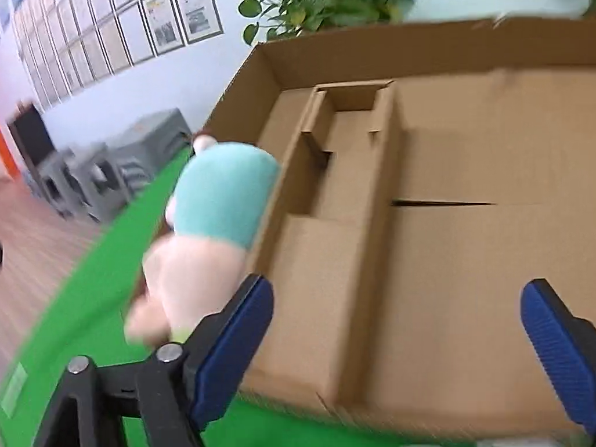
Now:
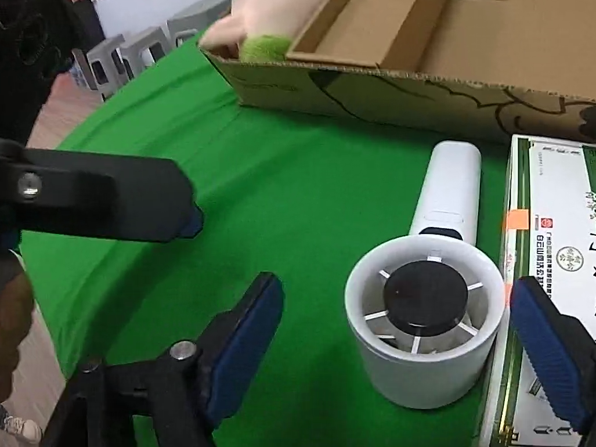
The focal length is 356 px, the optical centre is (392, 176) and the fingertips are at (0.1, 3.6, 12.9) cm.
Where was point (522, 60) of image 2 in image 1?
[487, 305]
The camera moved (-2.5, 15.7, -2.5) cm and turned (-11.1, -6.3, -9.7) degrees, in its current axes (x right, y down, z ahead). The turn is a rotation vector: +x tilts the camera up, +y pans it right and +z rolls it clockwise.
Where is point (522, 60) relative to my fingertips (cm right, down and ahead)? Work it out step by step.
Match in image 1: (487, 305)
Lens distortion: too large to triangulate
Estimated depth ~ 27.6 cm
Right of the camera ~ 11.0 cm
Down from the camera ~ -9.8 cm
From the fingertips = (right, down, depth) - fingertips = (11.0, -9.8, 27.6) - (0.1, 3.6, 12.9) = (10.9, -13.4, 14.7) cm
Would the fingertips close on that exact spot? no
